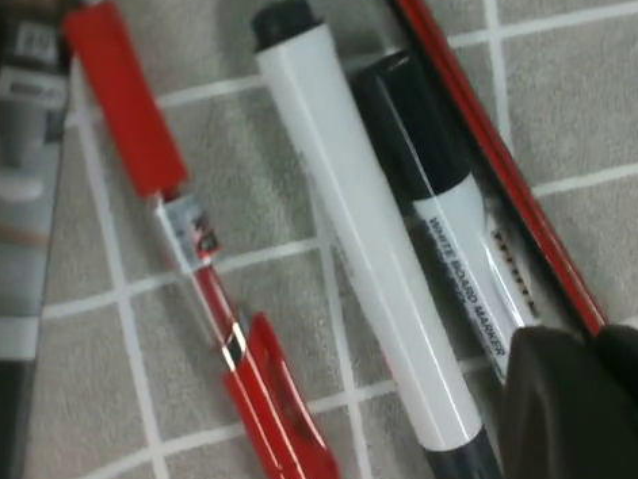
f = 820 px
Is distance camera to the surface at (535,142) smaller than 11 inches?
yes
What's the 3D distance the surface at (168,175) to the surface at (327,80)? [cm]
Approximately 3.9 centimetres.
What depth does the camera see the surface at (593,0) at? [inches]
It's about 7.9 inches away.
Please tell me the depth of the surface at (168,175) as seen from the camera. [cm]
The surface at (168,175) sits about 16.8 centimetres away.
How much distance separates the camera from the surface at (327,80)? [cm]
About 17.2 centimetres.
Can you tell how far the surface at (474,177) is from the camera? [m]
The camera is 0.188 metres from the surface at (474,177).
